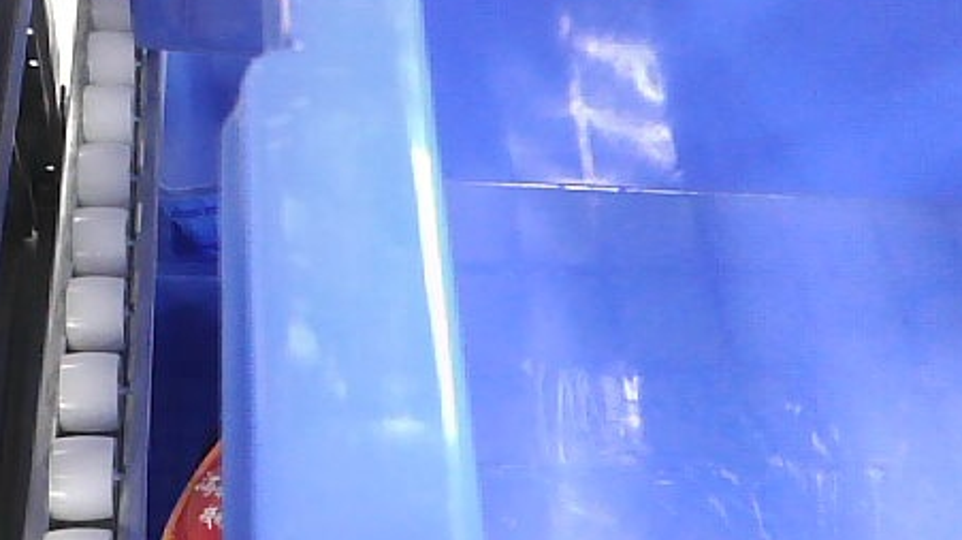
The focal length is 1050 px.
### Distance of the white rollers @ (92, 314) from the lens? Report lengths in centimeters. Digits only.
40.9

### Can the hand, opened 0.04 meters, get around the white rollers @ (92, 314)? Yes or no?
Yes

